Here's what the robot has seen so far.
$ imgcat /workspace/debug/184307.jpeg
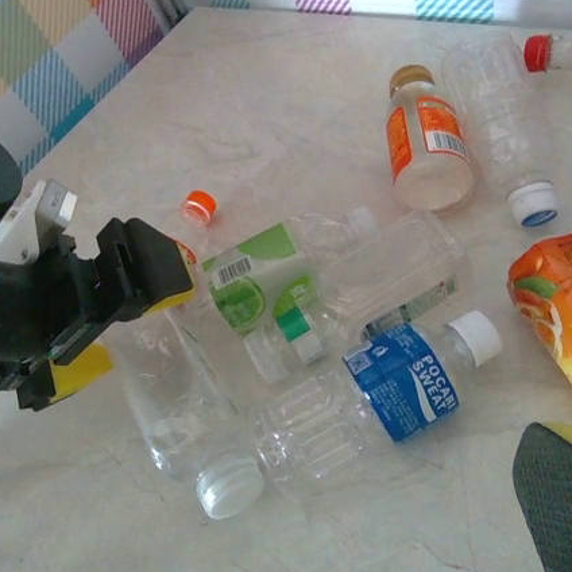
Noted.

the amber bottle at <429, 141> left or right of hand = right
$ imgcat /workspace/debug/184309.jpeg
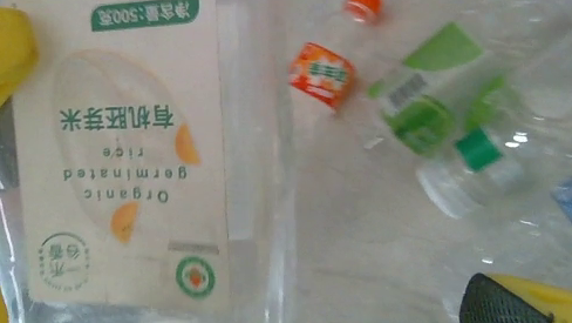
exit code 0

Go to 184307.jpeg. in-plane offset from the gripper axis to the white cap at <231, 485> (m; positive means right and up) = -0.011, -0.206
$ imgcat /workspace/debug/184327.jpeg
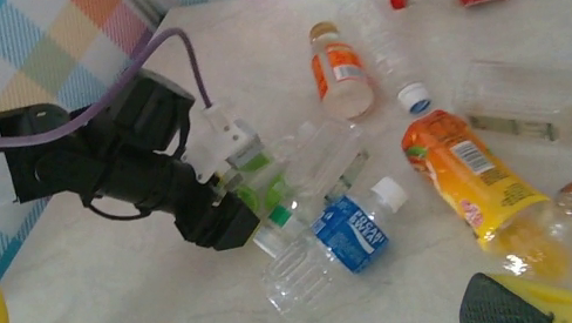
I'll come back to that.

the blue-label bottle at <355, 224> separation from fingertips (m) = 0.345
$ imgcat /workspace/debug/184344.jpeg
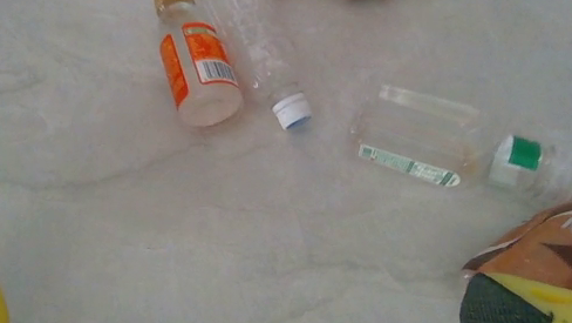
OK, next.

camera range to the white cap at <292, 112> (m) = 0.398
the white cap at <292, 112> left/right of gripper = right
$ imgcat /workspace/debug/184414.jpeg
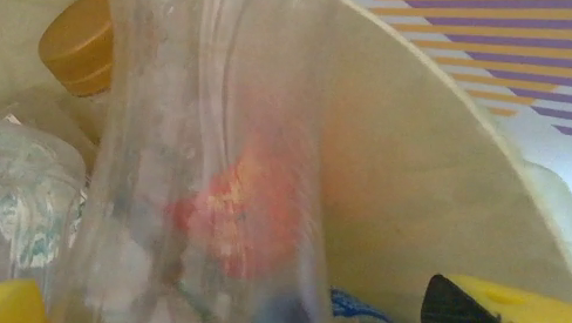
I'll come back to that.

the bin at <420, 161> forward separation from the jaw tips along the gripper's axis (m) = 0.069
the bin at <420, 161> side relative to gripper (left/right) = right
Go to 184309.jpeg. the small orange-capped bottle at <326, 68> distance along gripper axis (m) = 0.298
